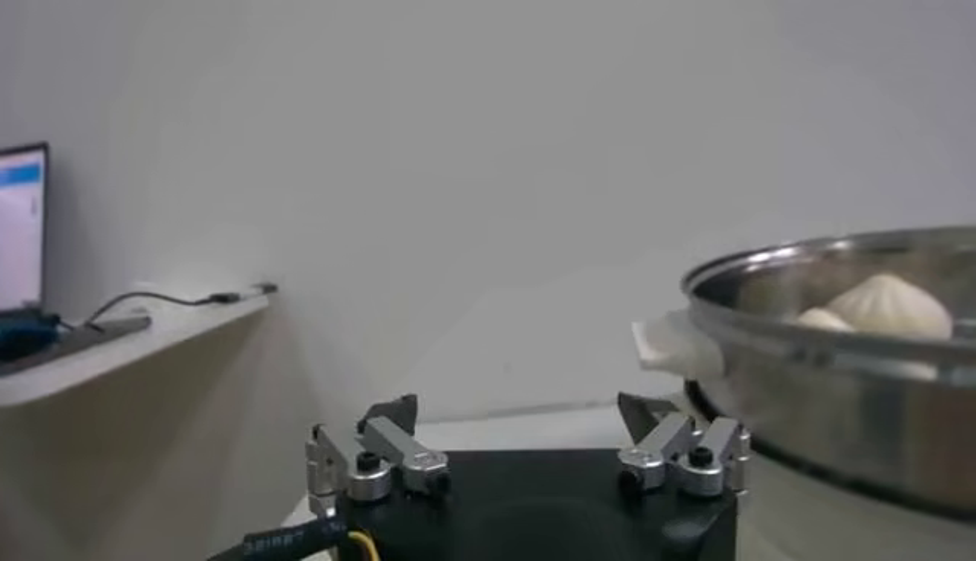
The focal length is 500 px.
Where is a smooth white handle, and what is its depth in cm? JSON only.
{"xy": [676, 349], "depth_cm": 28.9}
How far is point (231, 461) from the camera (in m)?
0.745
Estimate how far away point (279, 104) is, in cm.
64.9
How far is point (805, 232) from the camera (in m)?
0.594
